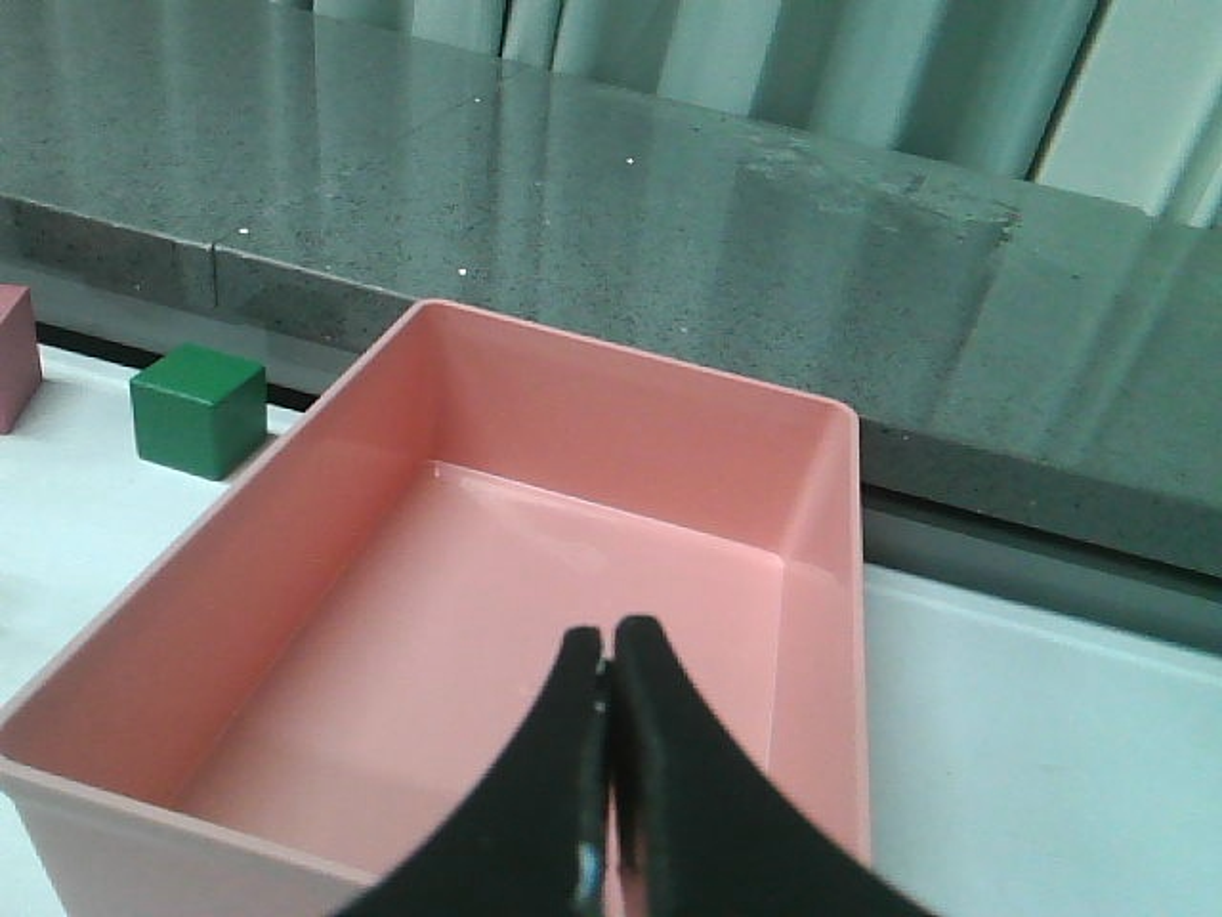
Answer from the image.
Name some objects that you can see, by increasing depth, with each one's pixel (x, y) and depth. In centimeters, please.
pink plastic bin: [287, 703]; 39.1 cm
green block: [201, 411]; 48.8 cm

